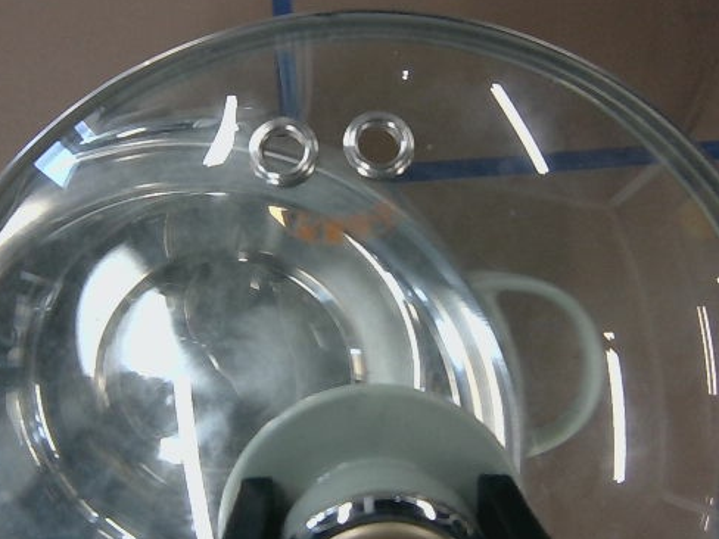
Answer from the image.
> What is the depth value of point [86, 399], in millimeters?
217 mm
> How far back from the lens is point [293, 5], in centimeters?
33.3 cm
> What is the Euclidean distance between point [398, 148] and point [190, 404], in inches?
4.5 in
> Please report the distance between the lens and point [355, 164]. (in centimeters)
22.3 cm
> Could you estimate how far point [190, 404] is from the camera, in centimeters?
24.0 cm
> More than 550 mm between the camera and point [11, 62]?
no
